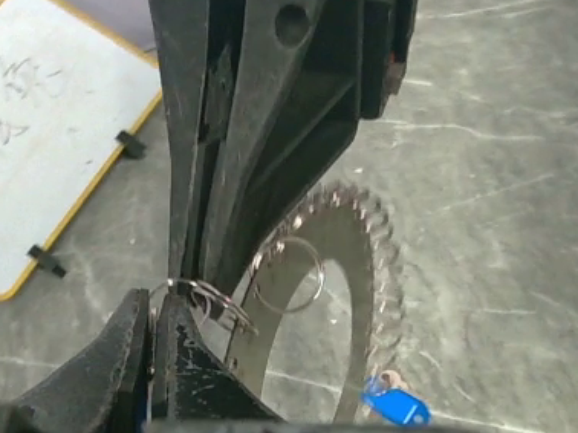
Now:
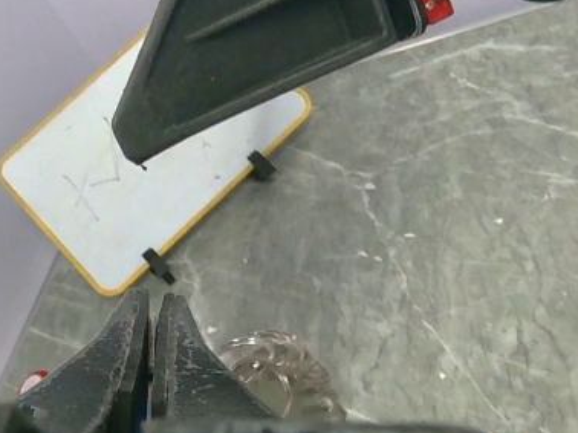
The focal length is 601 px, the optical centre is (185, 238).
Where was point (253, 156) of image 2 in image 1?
[121, 136]
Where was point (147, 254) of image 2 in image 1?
[33, 251]
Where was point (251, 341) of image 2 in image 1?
hidden
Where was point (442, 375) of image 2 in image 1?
[333, 321]
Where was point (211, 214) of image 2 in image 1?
[89, 199]
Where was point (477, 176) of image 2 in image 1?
hidden
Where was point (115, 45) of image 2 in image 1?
out of view
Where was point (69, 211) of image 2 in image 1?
out of view
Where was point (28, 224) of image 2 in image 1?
out of view
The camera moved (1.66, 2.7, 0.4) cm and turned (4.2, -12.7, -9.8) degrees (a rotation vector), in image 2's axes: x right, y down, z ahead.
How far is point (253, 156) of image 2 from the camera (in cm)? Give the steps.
Same point in image 1: (121, 136)
Lens distortion: small
Corrected for the turn = (121, 136) rotated by (-4.2, 12.7, 9.8) degrees = (269, 183)
Parallax in y = 183 - 156 = 27 px
Pixels from centre = 183 - 238 = -55 px
Depth = (focal length · move down - pixels from centre · move ahead) / parallax = (601 · 2.7 - (-55) · 0.4) / 27 = (1622.7 - (-22)) / 27 = 1644.7 / 27 = 60.9 cm
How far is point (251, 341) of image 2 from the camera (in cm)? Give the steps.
Same point in image 1: hidden, so can't triangulate
Estimated depth ≈ 49.8 cm
